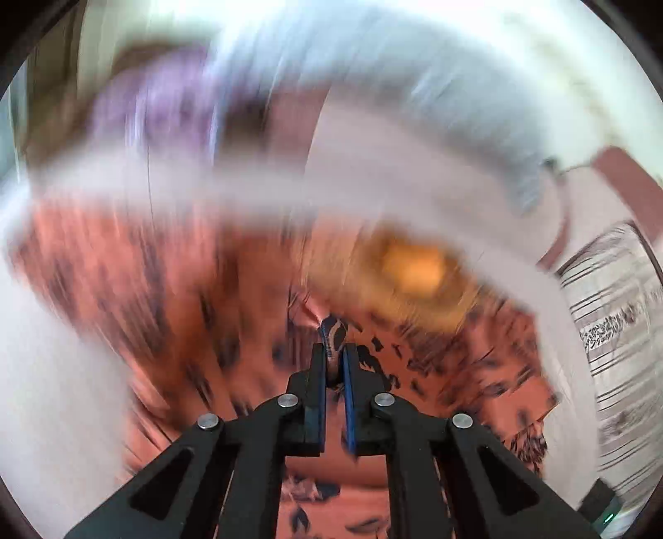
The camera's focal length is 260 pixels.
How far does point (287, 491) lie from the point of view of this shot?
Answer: 11.6 cm
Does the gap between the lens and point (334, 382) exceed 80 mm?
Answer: yes
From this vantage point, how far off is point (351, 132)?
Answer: 36.2 cm
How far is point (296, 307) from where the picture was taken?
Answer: 22.3 cm
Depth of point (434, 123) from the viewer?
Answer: 31.7 cm
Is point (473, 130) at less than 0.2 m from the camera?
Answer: no
